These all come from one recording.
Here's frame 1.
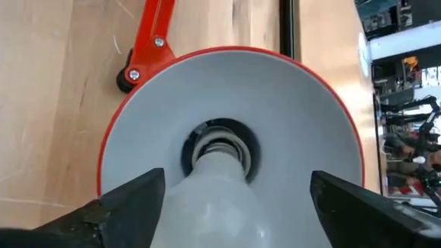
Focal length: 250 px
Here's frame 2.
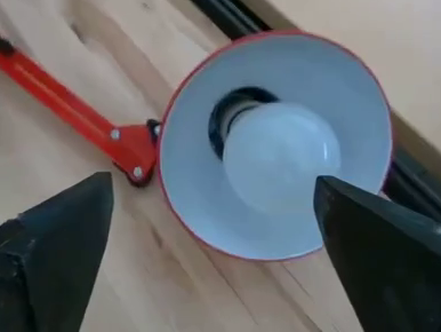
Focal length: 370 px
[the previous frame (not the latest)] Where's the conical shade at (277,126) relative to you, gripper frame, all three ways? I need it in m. 0.026 m to the right / 0.010 m up / 0.049 m forward
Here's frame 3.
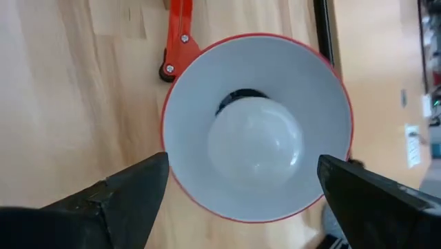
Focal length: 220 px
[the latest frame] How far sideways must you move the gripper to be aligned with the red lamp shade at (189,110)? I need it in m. 0.036 m to the left
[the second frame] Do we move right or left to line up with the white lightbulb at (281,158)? right
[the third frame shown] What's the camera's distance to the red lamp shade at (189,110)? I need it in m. 0.155 m
